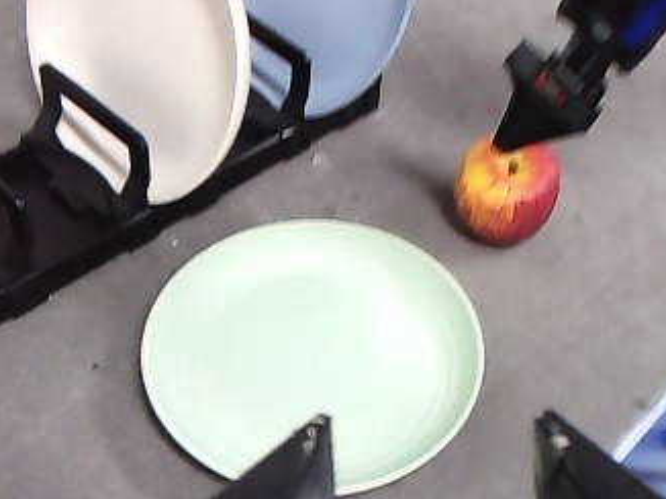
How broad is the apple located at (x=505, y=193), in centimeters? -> 6.9 centimeters
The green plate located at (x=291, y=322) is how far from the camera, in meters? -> 0.577 meters
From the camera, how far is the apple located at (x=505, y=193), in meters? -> 0.616 meters
